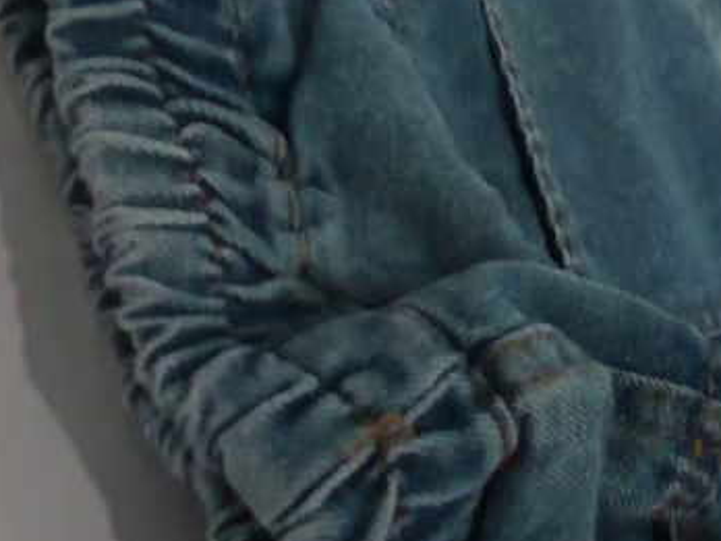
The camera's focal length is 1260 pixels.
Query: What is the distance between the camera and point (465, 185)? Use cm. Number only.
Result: 26.4
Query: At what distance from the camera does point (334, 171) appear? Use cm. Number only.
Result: 24.7
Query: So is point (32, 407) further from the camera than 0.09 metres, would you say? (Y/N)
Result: Y.
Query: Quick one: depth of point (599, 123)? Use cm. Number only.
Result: 33.3
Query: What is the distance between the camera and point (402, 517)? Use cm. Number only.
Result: 20.5
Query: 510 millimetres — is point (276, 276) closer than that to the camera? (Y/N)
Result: Y.
